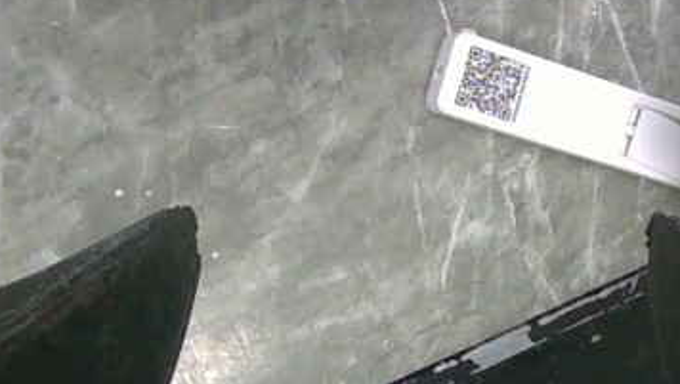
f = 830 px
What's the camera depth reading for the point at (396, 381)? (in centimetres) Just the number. 36.7
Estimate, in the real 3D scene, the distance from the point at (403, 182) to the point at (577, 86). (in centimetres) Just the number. 8.6
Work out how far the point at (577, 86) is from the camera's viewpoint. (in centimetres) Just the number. 34.4
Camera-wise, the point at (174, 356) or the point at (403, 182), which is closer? point at (174, 356)
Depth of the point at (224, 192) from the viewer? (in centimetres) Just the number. 34.3
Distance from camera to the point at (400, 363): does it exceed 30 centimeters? Yes
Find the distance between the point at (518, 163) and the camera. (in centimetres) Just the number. 36.5
